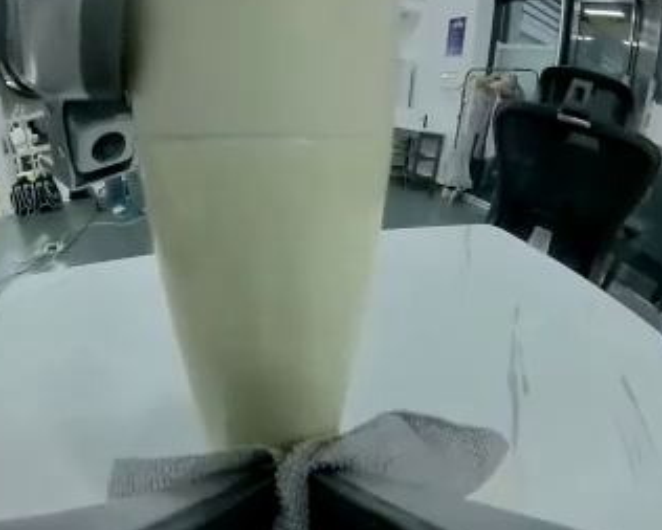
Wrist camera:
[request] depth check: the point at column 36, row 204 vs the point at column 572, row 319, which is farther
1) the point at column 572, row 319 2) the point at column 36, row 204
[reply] 2
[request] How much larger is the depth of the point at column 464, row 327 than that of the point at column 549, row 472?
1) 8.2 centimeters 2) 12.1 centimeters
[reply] 2
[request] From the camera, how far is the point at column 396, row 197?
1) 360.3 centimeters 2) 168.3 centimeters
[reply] 1
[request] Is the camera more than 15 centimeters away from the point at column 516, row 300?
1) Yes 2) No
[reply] 1
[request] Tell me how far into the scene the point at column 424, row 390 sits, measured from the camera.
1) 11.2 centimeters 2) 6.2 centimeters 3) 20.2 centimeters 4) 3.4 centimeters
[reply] 3
